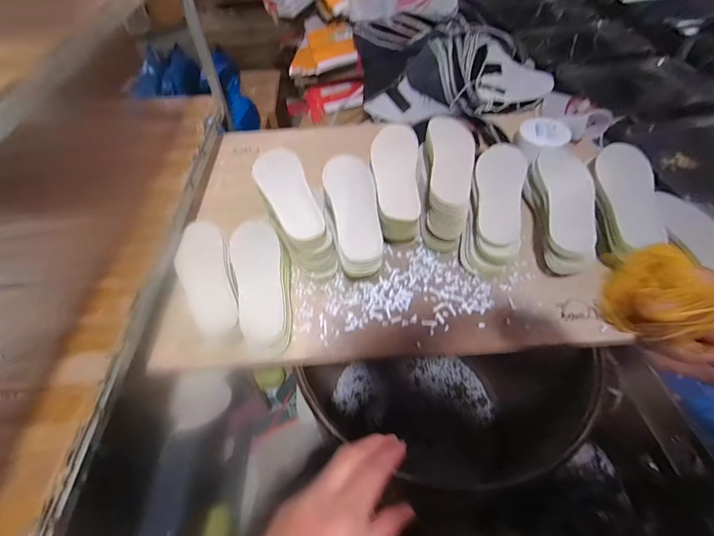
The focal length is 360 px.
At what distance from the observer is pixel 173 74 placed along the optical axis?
127.8 centimetres

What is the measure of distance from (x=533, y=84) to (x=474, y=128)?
281mm

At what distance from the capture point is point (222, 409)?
71.4 centimetres

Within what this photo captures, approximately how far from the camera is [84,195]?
71.4 centimetres

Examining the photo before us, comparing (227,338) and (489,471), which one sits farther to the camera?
(489,471)

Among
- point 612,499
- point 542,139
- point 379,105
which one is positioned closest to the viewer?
point 612,499

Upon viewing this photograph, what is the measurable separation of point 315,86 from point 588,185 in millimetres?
867

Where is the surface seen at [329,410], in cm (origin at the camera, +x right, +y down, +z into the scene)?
(-8.2, 43.2, 110.0)

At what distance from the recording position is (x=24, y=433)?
0.421 m

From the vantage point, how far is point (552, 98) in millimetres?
935

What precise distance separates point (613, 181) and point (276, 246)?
2.283 ft

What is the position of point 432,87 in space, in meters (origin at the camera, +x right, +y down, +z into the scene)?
(0.191, -0.454, 0.911)

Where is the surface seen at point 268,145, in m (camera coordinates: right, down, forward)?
(-0.208, -0.290, 0.857)

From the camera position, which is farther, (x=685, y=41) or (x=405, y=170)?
(x=685, y=41)

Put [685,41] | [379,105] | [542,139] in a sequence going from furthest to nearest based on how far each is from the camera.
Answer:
1. [685,41]
2. [379,105]
3. [542,139]

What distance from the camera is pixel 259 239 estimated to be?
25.42 inches

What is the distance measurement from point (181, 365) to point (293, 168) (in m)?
0.373

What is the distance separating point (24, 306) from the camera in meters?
0.654

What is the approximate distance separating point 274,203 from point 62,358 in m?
0.361

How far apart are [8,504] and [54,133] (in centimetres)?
60.8

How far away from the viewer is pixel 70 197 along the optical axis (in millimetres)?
702

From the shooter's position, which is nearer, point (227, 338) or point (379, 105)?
point (227, 338)

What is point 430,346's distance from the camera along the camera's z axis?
0.558 metres
